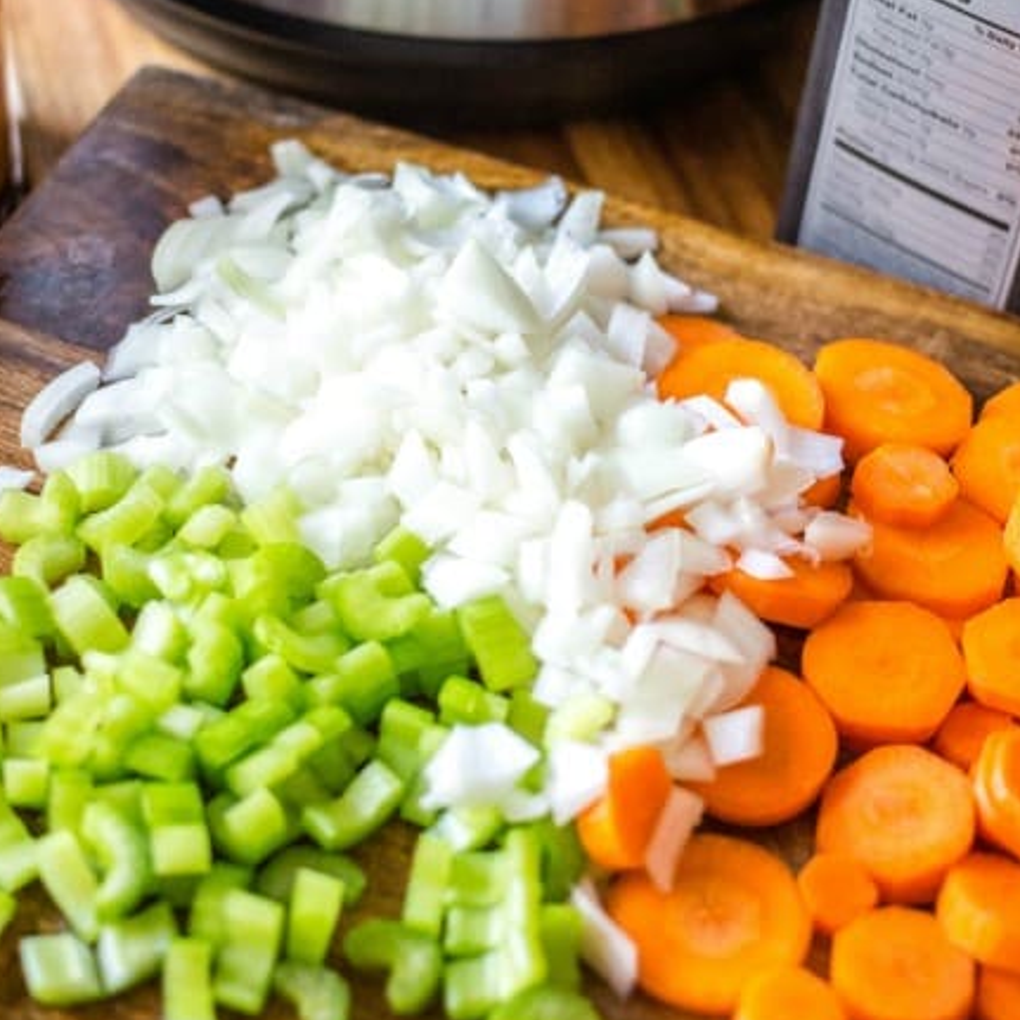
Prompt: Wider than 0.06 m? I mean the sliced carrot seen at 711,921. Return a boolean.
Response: false

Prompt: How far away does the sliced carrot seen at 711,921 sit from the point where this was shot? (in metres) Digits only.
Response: 0.666

